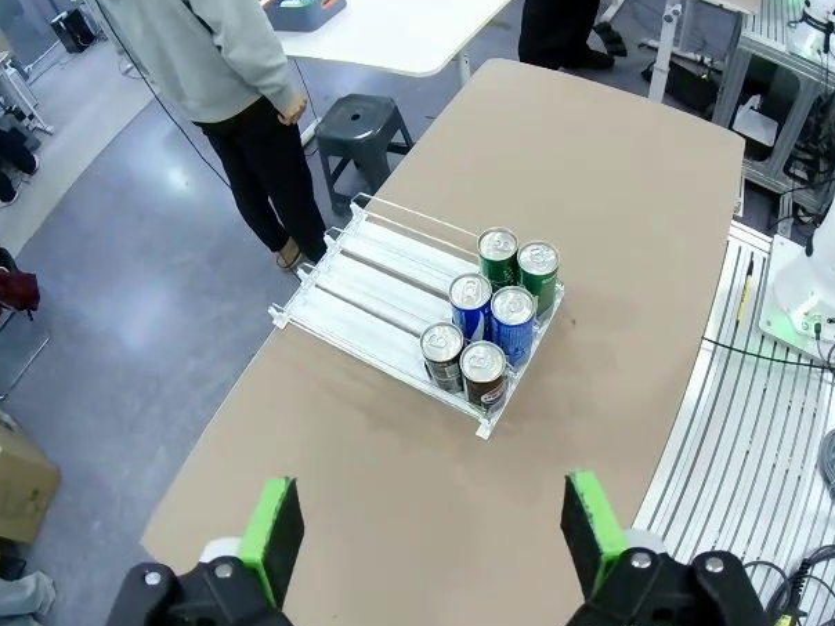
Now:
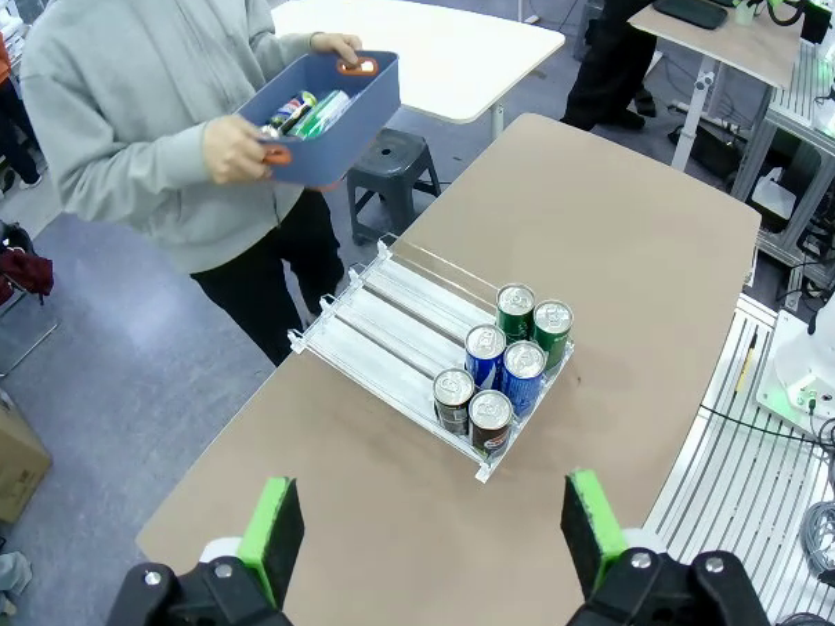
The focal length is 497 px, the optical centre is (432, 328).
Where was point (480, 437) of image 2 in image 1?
[476, 392]
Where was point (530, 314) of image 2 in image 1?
[513, 258]
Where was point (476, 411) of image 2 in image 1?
[468, 364]
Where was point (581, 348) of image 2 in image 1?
[572, 290]
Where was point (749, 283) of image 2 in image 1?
[739, 213]
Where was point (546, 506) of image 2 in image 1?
[552, 458]
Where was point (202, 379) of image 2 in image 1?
[198, 370]
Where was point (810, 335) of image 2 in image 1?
[809, 256]
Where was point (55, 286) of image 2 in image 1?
[43, 300]
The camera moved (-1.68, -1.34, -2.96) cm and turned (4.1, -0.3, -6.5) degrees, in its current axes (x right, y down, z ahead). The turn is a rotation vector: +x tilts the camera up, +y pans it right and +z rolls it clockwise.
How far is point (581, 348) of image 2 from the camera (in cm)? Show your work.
Same point in image 1: (572, 290)
Lens distortion: small
With the camera's turn undone = (572, 290) rotated by (-4.1, 0.3, 6.5) degrees = (576, 342)
Disparity in y = 342 − 348 = -6 px, too small to triangulate
Depth ≈ 75.7 cm
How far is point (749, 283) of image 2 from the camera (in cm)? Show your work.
Same point in image 1: (739, 213)
Lens distortion: too large to triangulate
Depth ≈ 179.7 cm
